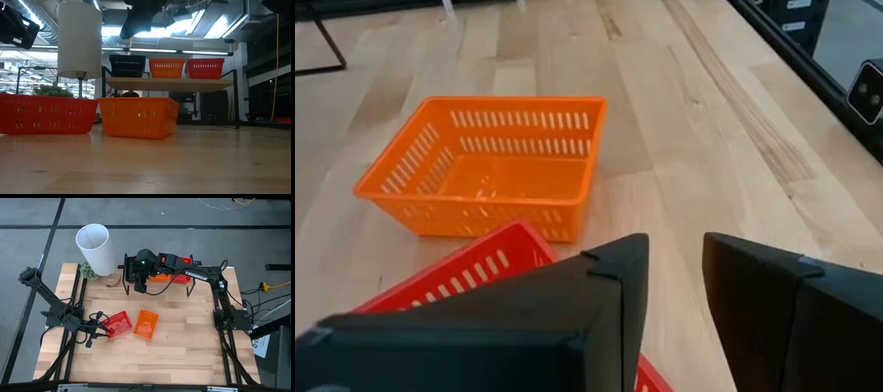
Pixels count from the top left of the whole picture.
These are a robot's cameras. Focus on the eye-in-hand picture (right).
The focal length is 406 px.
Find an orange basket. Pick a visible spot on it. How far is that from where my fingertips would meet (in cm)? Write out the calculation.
Where the fingertips would meet: at (676, 255), depth ≈ 11.0 cm
Orange basket: at (486, 161), depth ≈ 36.5 cm
Ahead = object depth − fingertip depth = 36.5 − 11.0 = 25.5 cm
Right of the fingertips ≈ -14.8 cm
Down from the fingertips ≈ -4.0 cm
Straight-line distance = √(ahead² + right² + down²) = √(25.5² + (-14.8)² + (-4.0)²) = 29.8 cm
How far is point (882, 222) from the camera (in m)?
0.303
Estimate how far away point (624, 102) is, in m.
0.426
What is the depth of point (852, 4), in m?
2.722
